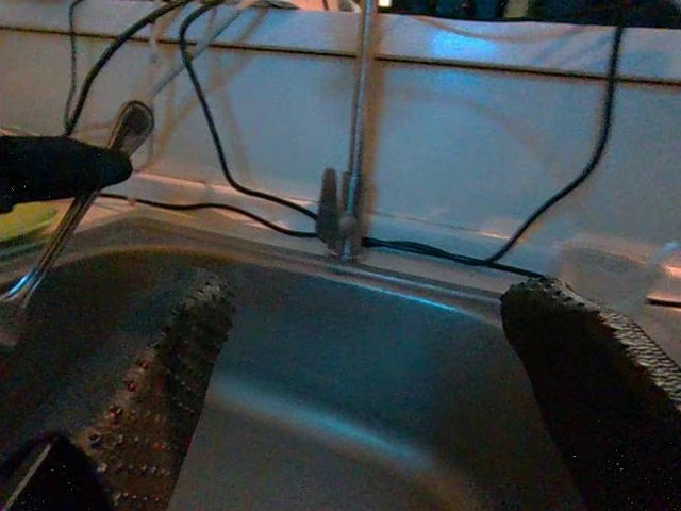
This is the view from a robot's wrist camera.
camera depth of pixel (349, 35) (cm): 40
camera depth of pixel (189, 299) (cm): 8
camera depth of pixel (286, 398) (cm): 45
camera depth of pixel (491, 146) (cm): 41
camera depth of pixel (425, 380) (cm): 39
camera depth of pixel (314, 240) (cm): 48
